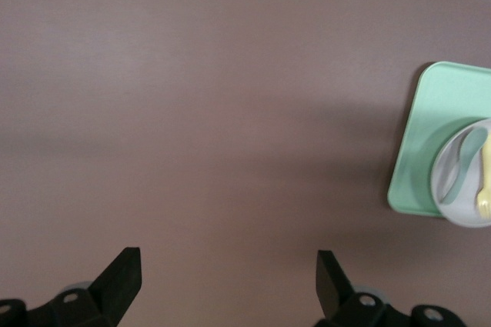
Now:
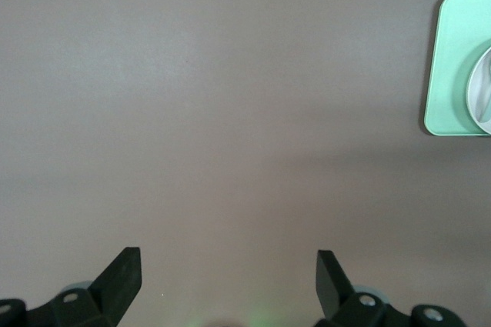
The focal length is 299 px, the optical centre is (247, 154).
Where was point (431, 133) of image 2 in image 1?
[392, 206]
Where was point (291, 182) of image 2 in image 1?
[232, 238]
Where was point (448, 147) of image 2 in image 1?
[406, 222]
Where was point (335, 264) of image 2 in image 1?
on the gripper
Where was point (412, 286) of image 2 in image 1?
out of view
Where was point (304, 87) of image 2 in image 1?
[260, 137]
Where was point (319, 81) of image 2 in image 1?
[279, 134]
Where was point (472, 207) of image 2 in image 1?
[421, 285]
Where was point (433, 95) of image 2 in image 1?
[399, 167]
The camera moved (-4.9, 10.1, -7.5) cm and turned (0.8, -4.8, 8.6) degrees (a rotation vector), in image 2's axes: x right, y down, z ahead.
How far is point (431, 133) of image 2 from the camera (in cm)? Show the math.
In image 1: (392, 206)
Lens distortion: small
Corrected for the turn = (392, 206) rotated by (-0.8, 4.8, -8.6) degrees = (432, 188)
Parallax in y = 188 − 133 = 55 px
Pixels from centre = 188 − 154 = 34 px
Depth = (focal length × move down − pixels from centre × move ahead) ÷ parallax = (299 × 10.1 − 34 × (-7.5)) ÷ 55 = (3019.9 − (-255)) ÷ 55 = 3274.9 ÷ 55 = 59.5 cm
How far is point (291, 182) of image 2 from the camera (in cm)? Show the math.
In image 1: (232, 238)
Lens distortion: small
Corrected for the turn = (232, 238) rotated by (-0.8, 4.8, -8.6) degrees = (270, 242)
Parallax in y = 242 − 182 = 60 px
Pixels from centre = 242 − 154 = 88 px
Depth = (focal length × move down − pixels from centre × move ahead) ÷ parallax = (299 × 10.1 − 88 × (-7.5)) ÷ 60 = (3019.9 − (-660)) ÷ 60 = 3679.9 ÷ 60 = 61.3 cm
